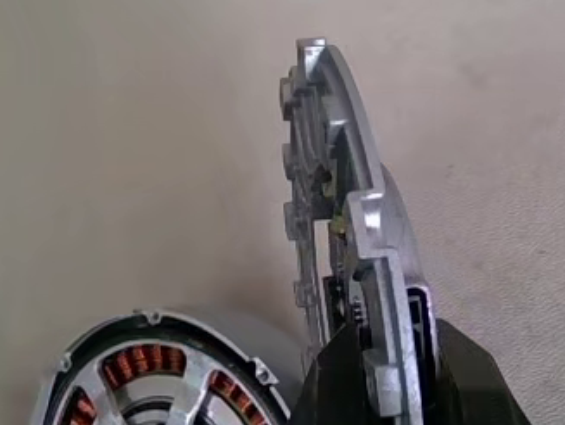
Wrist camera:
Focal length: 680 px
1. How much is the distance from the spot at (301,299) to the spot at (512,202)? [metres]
The distance is about 0.070m.
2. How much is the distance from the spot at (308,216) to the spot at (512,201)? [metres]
The distance is about 0.069m.
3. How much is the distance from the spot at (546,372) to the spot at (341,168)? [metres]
The distance is about 0.082m.
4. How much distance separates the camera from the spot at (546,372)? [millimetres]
The depth is 148mm.
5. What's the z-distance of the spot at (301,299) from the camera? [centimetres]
It's 12.3cm away.
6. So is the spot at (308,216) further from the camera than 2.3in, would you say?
Yes
